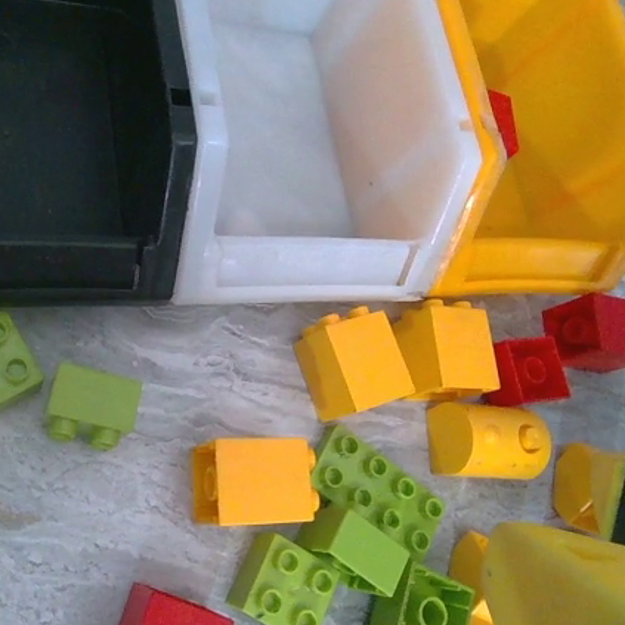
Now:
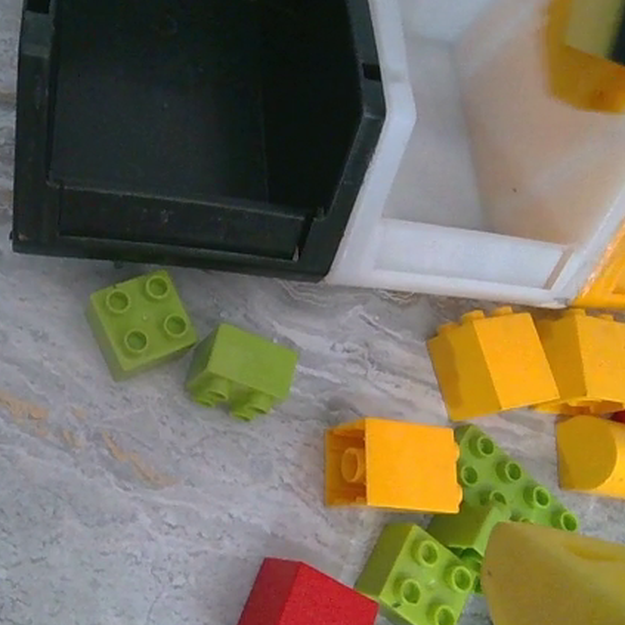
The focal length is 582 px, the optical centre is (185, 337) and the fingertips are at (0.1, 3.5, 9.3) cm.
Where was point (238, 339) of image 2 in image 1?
[78, 377]
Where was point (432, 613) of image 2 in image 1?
[294, 619]
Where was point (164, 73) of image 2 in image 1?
[3, 94]
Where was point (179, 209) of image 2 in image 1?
[4, 252]
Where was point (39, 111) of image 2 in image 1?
out of view
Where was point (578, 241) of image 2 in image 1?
[424, 236]
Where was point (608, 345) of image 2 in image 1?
[463, 333]
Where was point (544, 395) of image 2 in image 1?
[400, 391]
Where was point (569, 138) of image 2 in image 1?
[409, 133]
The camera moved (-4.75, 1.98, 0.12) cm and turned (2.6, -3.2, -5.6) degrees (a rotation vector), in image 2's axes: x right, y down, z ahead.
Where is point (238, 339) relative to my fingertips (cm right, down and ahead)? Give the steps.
Match in image 1: (78, 377)
Lens distortion: small
Without the rotation = (78, 377) rotated by (-2.6, 3.2, 5.6) degrees = (106, 394)
Shift in x = 106 - 238 = -132 px
Pixels from centre = 106 - 185 = -79 px
Depth = (focal length × move right - pixels from centre × move ahead) / shift = (582 × (-4.75) - (-79) × 0.12) / (-132) = (-2764.5 - (-9.48)) / (-132) = -2755.02 / (-132) = 20.9 cm
Right of the camera = (x - centre x) × depth / focal length = (238 - 185) × 20.9 / 582 = 1.9 cm
Down from the camera = (y - centre y) × depth / focal length = (339 - 337) × 20.9 / 582 = 0.1 cm
From the fingertips = (right, down, depth) - fingertips = (1.9, 0.1, 20.9) - (0.1, 3.5, 9.3) = (1.8, -3.4, 11.6) cm
Would closing now pinch that exact spot? no
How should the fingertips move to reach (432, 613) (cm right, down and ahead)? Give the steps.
Match in image 1: (294, 619)
Lens distortion: small
Without the rotation = (294, 619) rotated by (-2.6, 3.2, 5.6) degrees = (301, 667)
Shift in x = 301 - 432 = -131 px
Pixels from centre = 301 - 185 = 116 px
Depth = (focal length × move right - pixels from centre × move ahead) / shift = (582 × (-4.75) - 116 × 0.12) / (-131) = (-2764.5 - 13.92) / (-131) = -2778.42 / (-131) = 21.2 cm
Right of the camera = (x - centre x) × depth / focal length = (432 - 185) × 21.2 / 582 = 9.0 cm
Down from the camera = (y - centre y) × depth / focal length = (613 - 337) × 21.2 / 582 = 10.1 cm
From the fingertips = (right, down, depth) - fingertips = (9.0, 10.1, 21.2) - (0.1, 3.5, 9.3) = (8.9, 6.6, 11.9) cm
Would closing now pinch that exact spot? no
